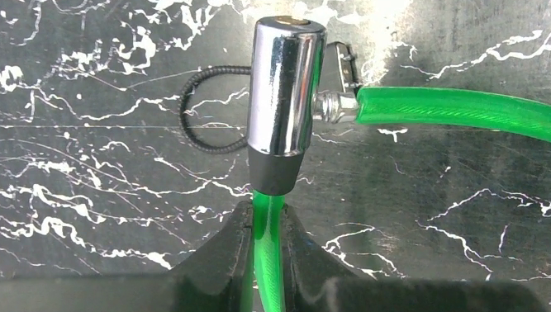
Depth check: is the point at 317,77 in front of the point at 351,227 from the camera's point of view? (yes/no)
yes
Is the point at 73,167 nearer the camera than the point at 387,230 is? (yes/no)
no
From where the camera is, is the point at 363,234 the more distant one compared to the point at 52,171? (yes/no)
no
How far off is the point at 464,213 from whoever took this picture? I need it in cm.
I'd estimate 20.1 cm.
Can you measure the point at 351,227 to the point at 363,234? I need it in cm.
About 0.9 cm.
